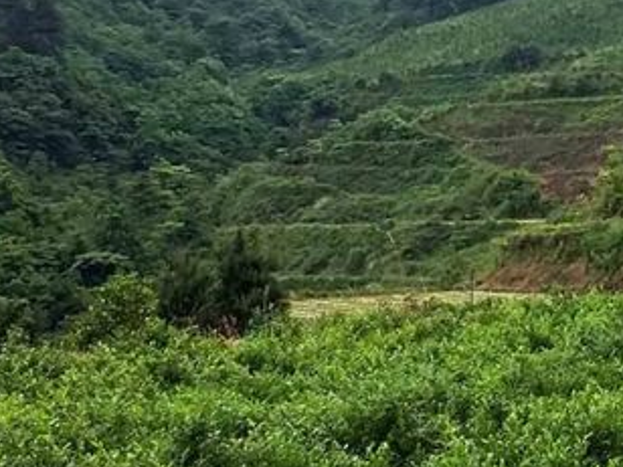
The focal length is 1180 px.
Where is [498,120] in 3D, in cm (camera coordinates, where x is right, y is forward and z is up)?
(1018, 6465, 618)

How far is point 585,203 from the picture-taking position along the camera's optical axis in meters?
46.5

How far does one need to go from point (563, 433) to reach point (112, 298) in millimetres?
19734

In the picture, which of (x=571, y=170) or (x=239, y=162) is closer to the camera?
(x=571, y=170)

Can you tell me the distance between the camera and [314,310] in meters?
37.8

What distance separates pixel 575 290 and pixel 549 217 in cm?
1430

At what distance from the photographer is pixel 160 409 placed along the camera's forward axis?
53.9 ft

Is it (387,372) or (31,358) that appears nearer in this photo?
(387,372)

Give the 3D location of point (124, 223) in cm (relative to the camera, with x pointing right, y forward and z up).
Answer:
(-966, 6038, 52)

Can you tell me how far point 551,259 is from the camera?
40068mm

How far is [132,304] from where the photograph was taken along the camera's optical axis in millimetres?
31196

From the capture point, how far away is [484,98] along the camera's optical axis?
69577 millimetres

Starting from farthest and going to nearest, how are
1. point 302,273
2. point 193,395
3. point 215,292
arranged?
1. point 302,273
2. point 215,292
3. point 193,395

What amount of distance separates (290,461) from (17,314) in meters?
28.3

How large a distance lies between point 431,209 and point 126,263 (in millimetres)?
14734

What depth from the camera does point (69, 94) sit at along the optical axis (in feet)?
252

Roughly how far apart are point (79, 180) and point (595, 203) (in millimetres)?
37049

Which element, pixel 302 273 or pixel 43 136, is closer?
pixel 302 273

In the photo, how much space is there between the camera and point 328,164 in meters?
66.6

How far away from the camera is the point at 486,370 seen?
18553 millimetres

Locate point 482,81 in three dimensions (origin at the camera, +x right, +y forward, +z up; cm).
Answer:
(1101, 7642, 979)

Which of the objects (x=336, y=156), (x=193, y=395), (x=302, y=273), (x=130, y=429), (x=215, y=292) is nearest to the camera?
(x=130, y=429)

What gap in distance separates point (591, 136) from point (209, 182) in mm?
24680
